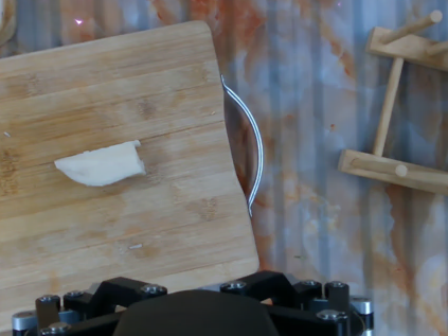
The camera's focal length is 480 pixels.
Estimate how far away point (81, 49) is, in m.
0.428
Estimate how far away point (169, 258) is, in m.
0.432
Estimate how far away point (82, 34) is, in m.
0.445
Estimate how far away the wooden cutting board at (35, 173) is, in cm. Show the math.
Real size ≈ 21.3 cm
Edges: (11, 58), (60, 292)
Size in pixels = √((60 - 11)² + (292 - 58)²) = 239 px
Distance = focal length · real size / size in pixels = 480 · 21.3 / 239 = 42.8 cm
